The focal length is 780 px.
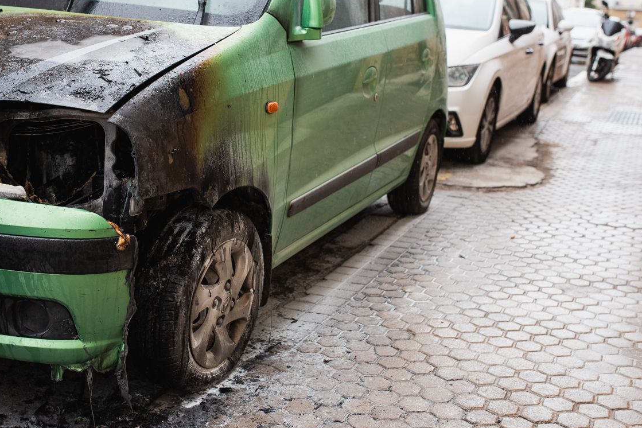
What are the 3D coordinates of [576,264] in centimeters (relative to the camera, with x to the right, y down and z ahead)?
(160, 32, 500)

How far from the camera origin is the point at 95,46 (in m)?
2.66

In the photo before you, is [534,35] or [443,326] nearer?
[443,326]

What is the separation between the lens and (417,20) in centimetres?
492

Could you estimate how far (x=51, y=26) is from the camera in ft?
9.45

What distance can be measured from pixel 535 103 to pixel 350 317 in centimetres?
777

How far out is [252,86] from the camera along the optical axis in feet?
9.58

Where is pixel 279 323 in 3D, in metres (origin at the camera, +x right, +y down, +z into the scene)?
(-0.20, 0.53, 3.79)

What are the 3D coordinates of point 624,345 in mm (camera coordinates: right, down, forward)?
(1442, 623, 3806)

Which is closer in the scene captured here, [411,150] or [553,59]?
[411,150]

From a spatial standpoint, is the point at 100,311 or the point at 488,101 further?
the point at 488,101

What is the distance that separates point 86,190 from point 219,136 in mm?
514

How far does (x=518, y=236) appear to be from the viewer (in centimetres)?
555

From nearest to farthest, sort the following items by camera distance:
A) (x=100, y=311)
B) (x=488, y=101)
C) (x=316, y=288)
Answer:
(x=100, y=311)
(x=316, y=288)
(x=488, y=101)

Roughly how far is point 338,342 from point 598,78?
1631cm

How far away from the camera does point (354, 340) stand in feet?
12.0

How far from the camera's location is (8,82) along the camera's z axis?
240cm

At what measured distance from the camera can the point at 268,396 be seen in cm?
304

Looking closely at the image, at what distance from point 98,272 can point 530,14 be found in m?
9.38

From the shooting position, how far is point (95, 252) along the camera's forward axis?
231 cm

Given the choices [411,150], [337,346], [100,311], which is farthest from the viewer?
[411,150]

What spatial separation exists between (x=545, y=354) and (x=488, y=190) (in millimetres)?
3404

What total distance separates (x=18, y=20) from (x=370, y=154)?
2001mm
